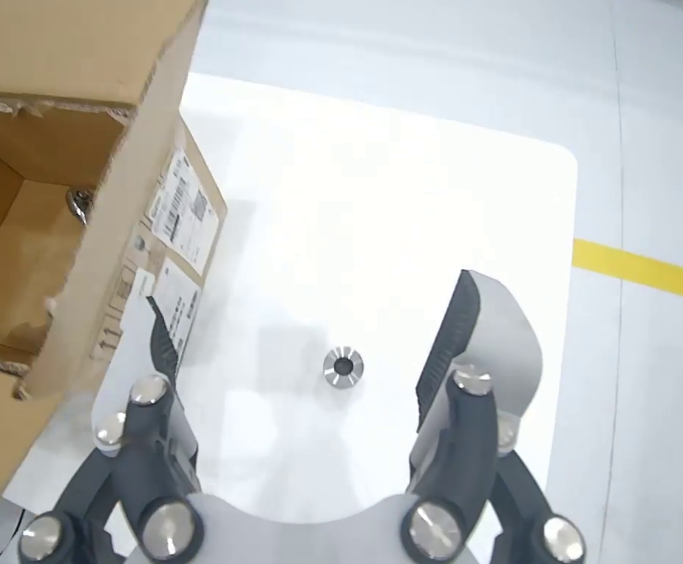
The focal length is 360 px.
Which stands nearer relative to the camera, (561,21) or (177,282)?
(177,282)

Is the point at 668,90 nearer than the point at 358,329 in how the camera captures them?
No

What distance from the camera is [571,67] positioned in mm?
1355

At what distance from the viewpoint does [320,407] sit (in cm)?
37.2

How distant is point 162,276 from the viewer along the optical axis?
0.310 meters

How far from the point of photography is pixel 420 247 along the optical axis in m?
0.427

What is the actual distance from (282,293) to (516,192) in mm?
317

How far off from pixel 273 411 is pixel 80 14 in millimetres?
428

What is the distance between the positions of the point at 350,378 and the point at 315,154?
0.287 m

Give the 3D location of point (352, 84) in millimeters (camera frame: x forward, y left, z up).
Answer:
(1299, -38, 715)

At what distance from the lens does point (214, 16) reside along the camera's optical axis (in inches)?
55.65

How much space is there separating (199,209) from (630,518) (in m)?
1.210

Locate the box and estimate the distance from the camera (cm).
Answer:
(57, 37), 29.5 cm

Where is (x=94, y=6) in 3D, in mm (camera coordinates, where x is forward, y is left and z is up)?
(294, 226, 252)

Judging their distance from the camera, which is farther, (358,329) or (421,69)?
(421,69)

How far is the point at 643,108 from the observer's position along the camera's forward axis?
1.300 m

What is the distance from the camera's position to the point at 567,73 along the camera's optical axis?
4.408ft

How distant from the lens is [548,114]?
1275 mm
